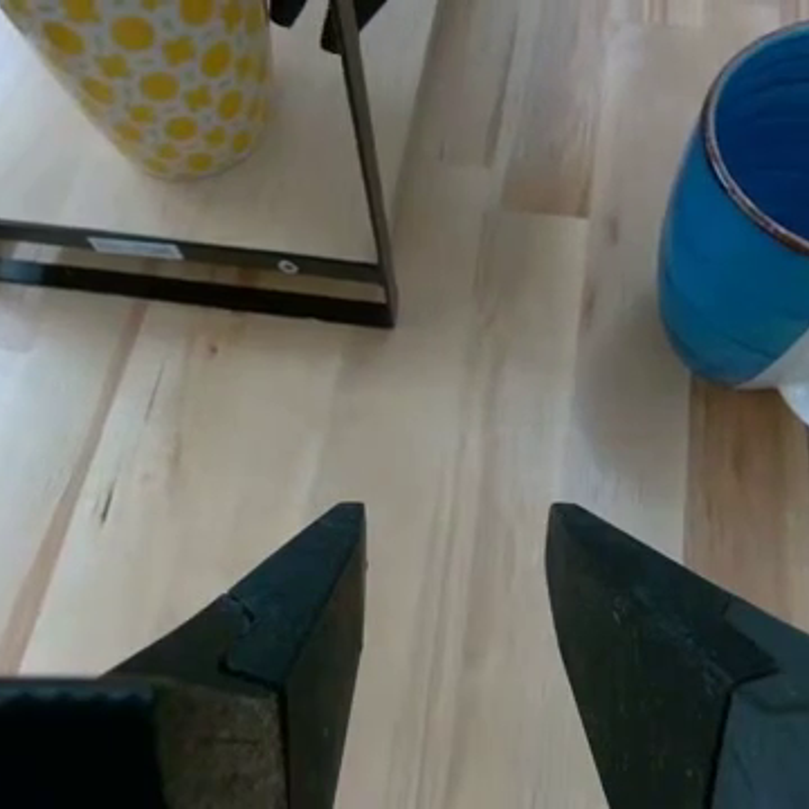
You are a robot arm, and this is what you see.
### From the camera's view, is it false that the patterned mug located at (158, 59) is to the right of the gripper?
yes

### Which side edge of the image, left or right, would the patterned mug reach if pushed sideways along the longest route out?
right

